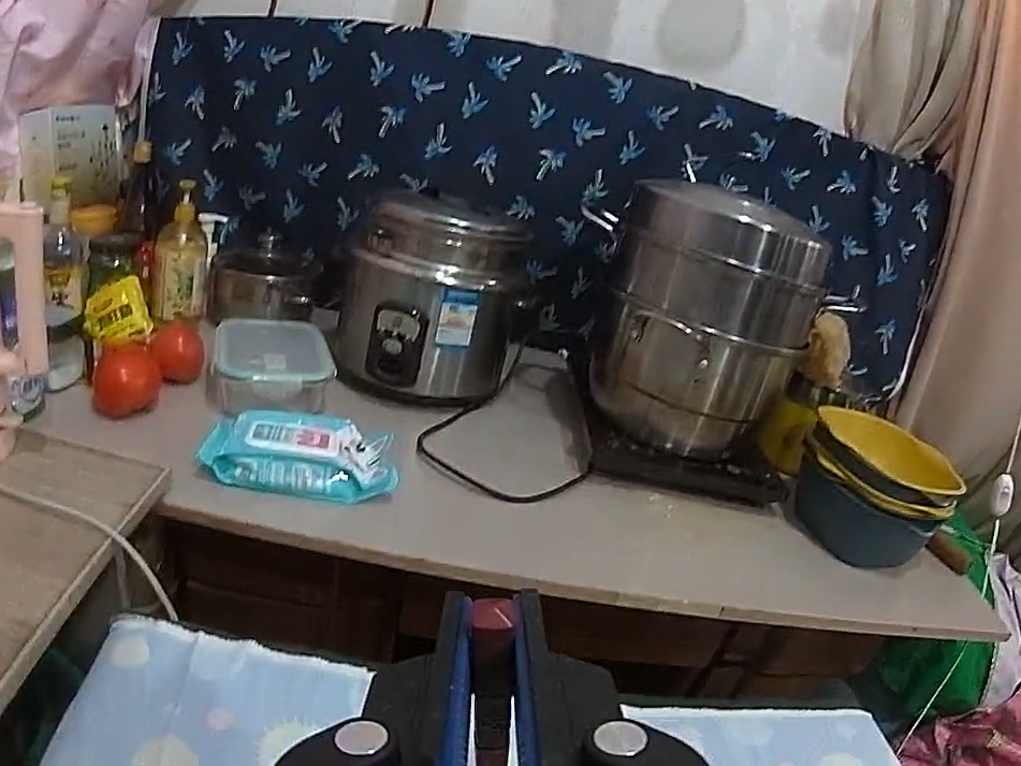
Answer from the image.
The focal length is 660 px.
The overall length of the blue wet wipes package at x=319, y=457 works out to 0.199 meters.
